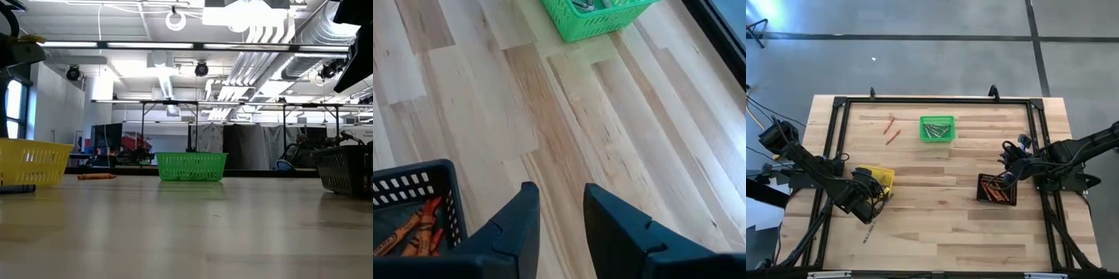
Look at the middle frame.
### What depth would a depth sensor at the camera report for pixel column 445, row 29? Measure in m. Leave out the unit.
0.304

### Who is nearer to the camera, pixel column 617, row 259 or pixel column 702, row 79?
pixel column 617, row 259

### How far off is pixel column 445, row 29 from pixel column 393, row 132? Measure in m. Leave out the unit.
0.126

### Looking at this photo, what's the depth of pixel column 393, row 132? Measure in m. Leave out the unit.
0.250

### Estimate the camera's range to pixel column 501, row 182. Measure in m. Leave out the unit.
0.261

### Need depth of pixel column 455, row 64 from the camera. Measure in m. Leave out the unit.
0.292

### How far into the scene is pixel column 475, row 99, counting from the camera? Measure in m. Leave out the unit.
0.283

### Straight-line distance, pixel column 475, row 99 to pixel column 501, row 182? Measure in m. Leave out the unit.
0.087

